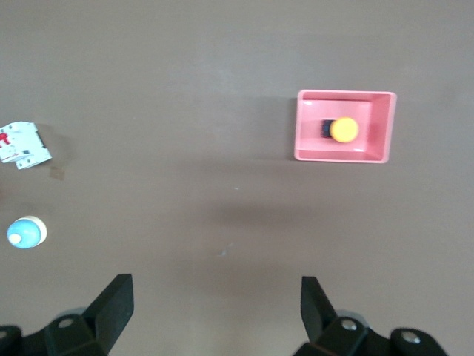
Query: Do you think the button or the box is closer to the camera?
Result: button
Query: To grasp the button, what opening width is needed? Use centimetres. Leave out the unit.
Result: 4.4
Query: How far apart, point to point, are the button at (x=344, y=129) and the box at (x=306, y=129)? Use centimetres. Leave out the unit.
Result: 9.0
